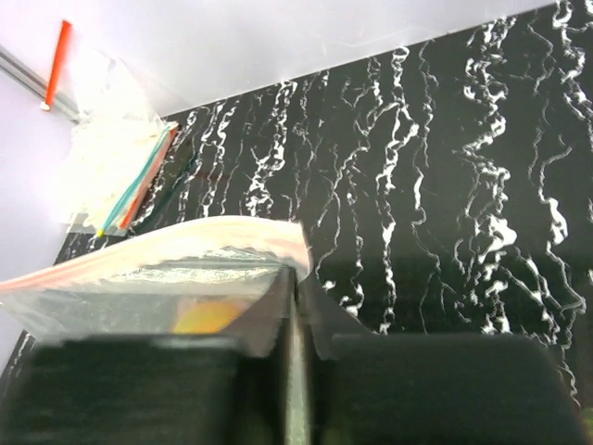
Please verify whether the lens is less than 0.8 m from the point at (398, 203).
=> Yep
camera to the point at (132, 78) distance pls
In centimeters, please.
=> 73 cm
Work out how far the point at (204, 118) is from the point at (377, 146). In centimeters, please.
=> 42 cm
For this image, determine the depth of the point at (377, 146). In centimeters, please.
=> 53 cm
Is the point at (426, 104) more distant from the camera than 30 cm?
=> Yep
